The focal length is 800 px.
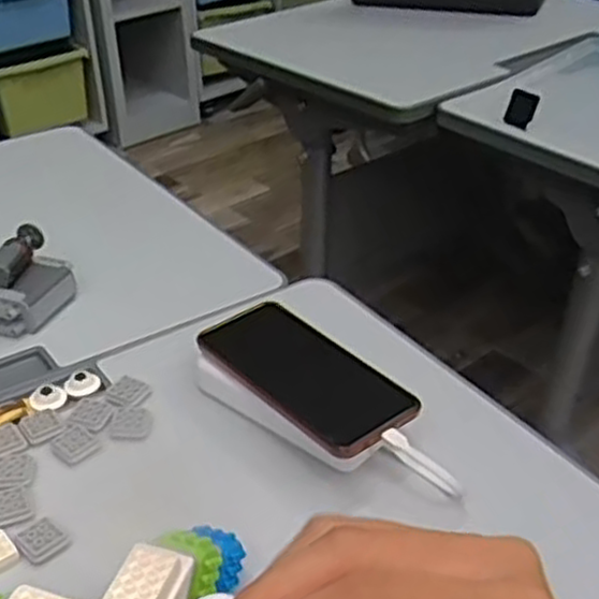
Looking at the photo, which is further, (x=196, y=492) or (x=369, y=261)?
(x=369, y=261)

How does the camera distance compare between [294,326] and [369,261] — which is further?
[369,261]

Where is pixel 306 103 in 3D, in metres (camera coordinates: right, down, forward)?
(0.008, -0.285, 1.265)

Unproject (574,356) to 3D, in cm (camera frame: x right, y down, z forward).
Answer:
(39.0, 8.7, 115.6)

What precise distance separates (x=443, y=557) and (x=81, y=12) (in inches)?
96.03

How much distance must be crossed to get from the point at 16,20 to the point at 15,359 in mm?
1909

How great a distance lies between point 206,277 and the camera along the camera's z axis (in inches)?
30.99

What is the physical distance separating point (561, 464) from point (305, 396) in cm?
18.2

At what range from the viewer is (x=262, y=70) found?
4.206 feet

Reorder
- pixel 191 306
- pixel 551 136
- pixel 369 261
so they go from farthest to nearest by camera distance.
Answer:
1. pixel 369 261
2. pixel 551 136
3. pixel 191 306

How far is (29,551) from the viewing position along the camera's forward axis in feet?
1.527

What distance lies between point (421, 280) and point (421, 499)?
1364mm

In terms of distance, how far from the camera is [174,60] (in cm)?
263.2

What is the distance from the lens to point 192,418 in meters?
0.572

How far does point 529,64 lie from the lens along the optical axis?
1.230 m

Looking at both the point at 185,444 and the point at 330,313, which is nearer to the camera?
the point at 185,444

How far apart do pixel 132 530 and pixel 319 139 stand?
3.038ft

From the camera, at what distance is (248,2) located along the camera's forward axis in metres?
2.826

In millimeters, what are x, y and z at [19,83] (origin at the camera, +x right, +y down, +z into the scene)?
(-780, -585, 2322)

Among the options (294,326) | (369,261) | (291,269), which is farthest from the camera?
(369,261)

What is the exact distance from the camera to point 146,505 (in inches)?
20.09

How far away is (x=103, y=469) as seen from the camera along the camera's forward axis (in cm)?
53.3

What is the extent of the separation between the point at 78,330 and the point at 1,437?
0.227 m
